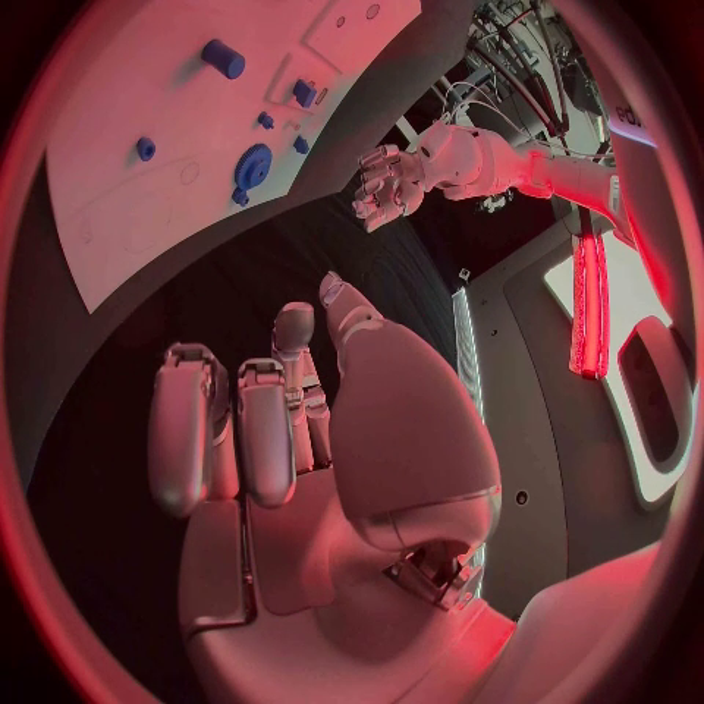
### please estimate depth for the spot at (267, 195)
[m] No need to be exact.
0.30 metres

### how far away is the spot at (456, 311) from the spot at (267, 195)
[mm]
2676 millimetres

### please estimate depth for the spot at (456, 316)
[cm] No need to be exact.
235 centimetres

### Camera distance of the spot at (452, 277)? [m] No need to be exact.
2.54 metres

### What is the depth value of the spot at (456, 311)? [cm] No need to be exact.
241 centimetres

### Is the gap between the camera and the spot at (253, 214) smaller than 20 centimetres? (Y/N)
N

